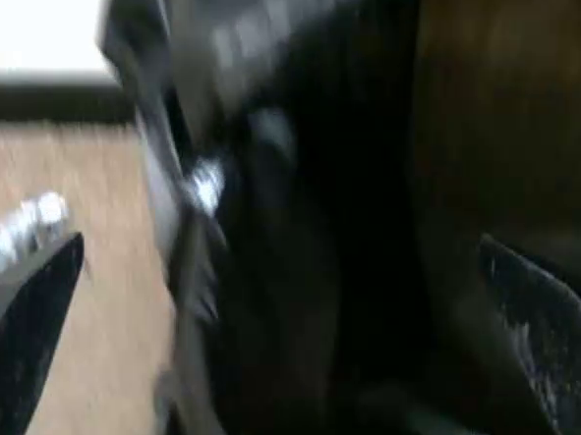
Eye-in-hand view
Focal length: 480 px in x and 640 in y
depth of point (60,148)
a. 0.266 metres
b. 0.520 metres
b
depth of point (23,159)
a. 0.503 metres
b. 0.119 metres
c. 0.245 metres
a
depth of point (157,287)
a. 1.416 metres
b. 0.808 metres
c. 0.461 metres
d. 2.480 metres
c
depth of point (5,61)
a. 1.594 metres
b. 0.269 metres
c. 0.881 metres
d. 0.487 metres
d
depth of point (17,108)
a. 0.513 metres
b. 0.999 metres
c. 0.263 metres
a
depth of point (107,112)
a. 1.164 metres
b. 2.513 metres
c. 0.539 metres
c
